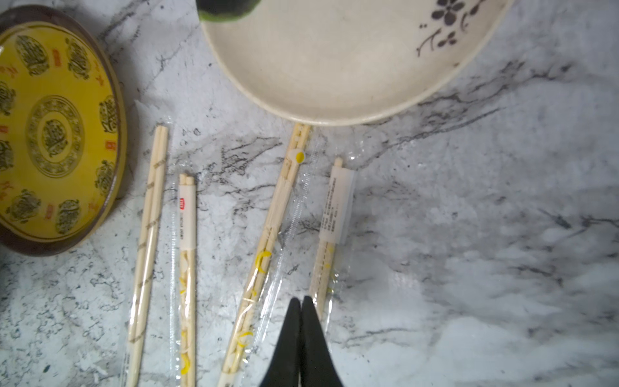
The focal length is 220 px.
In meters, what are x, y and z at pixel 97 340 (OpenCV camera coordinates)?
(-0.153, 0.106, 0.161)

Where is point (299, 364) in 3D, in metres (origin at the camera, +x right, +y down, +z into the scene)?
(-0.001, 0.048, 0.063)

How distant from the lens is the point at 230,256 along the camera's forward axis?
137 mm

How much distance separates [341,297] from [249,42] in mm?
145

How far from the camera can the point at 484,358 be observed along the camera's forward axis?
112mm

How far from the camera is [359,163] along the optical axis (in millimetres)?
119

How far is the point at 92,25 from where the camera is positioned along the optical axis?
152 millimetres

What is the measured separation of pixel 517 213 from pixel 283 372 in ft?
0.414

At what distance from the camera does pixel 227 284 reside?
0.139m

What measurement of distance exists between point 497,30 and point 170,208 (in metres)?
0.202

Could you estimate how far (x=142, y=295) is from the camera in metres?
0.146

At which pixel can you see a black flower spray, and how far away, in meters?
[450, 12], 0.103 meters

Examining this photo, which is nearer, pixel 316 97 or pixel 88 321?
pixel 316 97

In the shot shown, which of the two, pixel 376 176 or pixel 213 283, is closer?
pixel 376 176

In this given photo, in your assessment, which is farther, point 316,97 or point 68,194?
point 68,194

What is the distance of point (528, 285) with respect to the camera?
0.107m

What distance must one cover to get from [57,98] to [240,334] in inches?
7.88

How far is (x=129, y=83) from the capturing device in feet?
0.481
